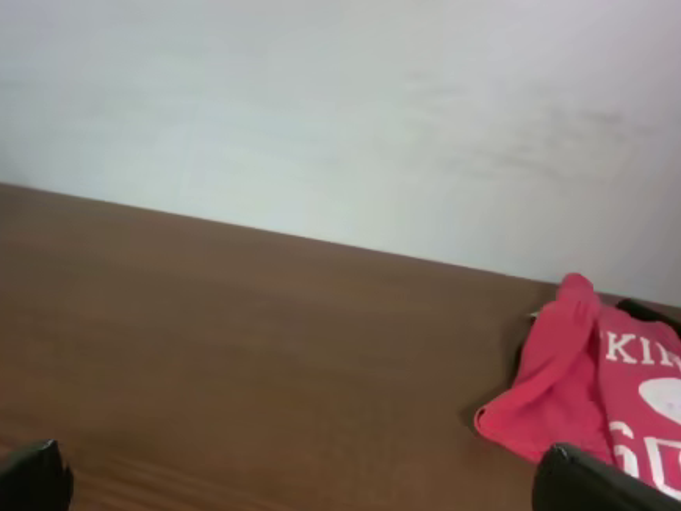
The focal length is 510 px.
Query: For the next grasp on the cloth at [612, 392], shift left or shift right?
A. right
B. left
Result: A
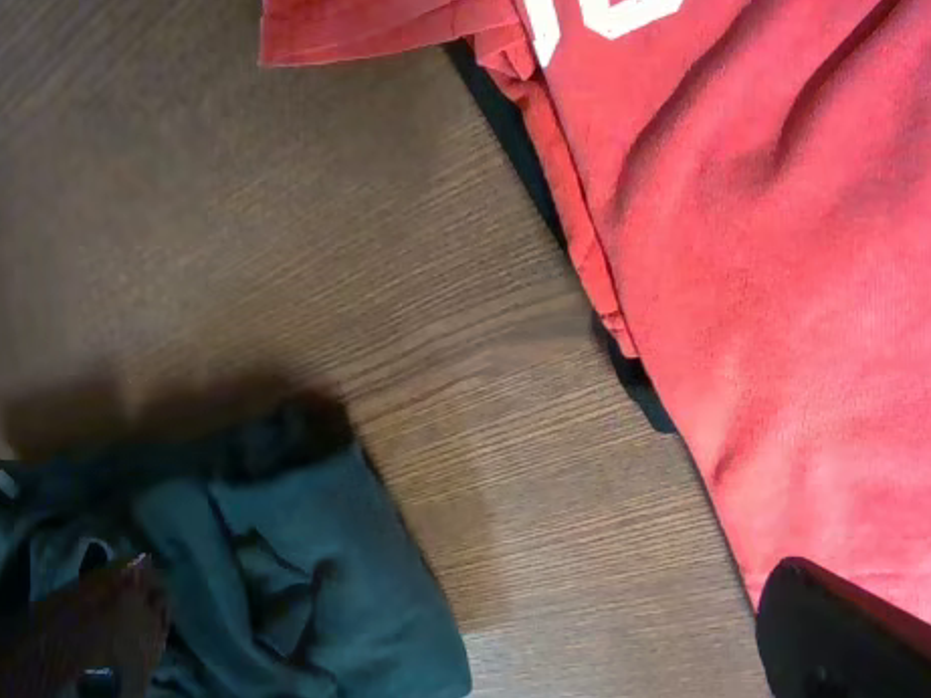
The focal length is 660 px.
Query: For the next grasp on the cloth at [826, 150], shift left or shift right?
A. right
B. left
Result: A
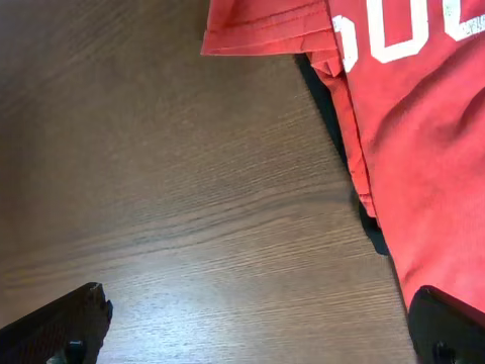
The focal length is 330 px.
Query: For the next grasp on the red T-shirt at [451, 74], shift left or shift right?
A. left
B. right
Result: B
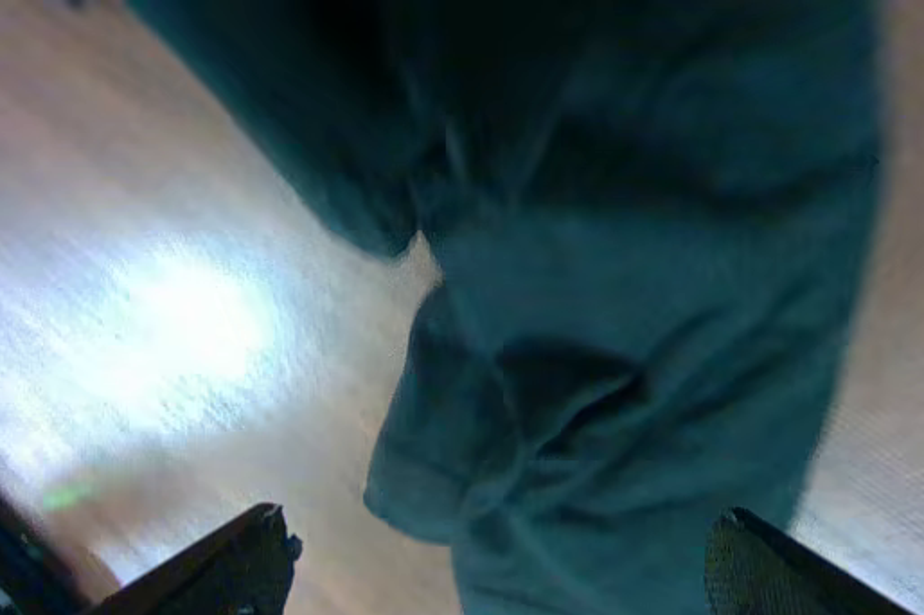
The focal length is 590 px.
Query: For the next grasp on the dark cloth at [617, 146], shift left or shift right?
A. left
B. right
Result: B
